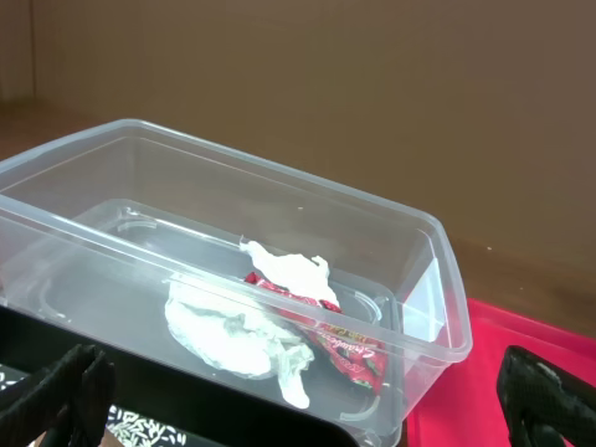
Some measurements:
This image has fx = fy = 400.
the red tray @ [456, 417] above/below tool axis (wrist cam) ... down 20.3 centimeters
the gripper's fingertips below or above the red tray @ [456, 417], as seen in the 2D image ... above
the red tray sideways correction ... right 11.9 centimeters
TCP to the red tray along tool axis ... 14.6 centimeters
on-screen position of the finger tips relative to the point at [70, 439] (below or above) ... above
